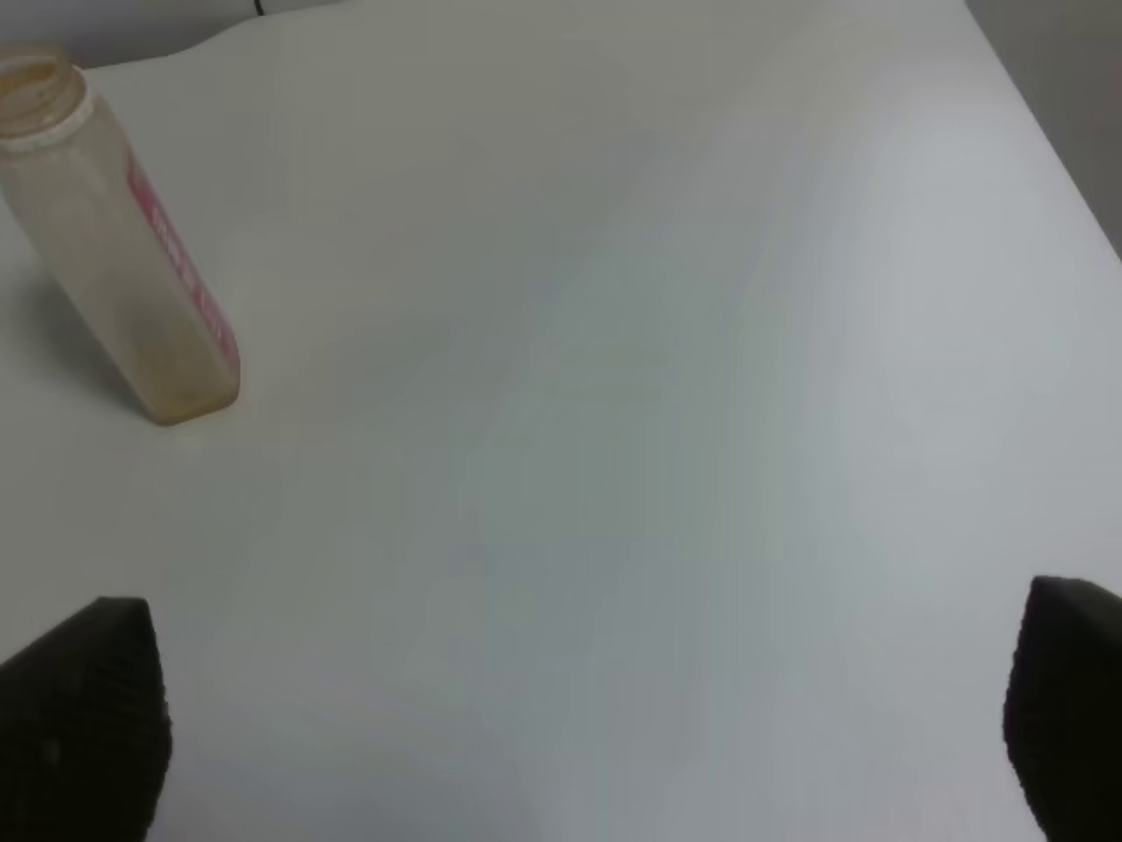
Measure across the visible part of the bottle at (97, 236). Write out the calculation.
Actual size ~ 4.2 cm
Edge pixels: (46, 264), (159, 203)
Size in pixels = sqrt((159 - 46)**2 + (264 - 203)**2) = 128 px
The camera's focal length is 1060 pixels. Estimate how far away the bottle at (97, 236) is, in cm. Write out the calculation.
Depth = focal length * actual size / size in pixels = 1060 * 4.2 / 128 = 34.8 cm
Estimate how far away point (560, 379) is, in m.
0.439
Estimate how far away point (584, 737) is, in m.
0.346
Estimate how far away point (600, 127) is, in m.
0.538
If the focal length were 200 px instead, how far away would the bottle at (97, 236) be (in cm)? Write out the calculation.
Depth = focal length * actual size / size in pixels = 200 * 4.2 / 128 = 6.6 cm
